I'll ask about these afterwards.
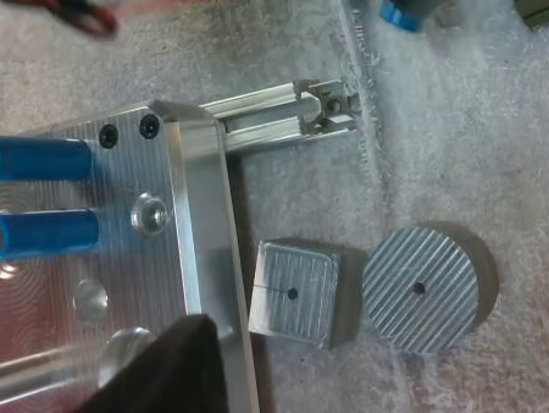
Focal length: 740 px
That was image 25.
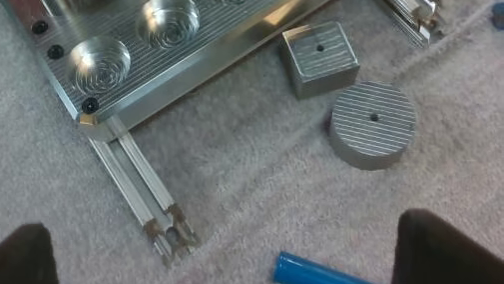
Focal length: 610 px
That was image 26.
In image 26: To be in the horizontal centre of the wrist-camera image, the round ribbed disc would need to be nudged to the left.
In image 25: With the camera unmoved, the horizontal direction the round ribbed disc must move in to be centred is left.
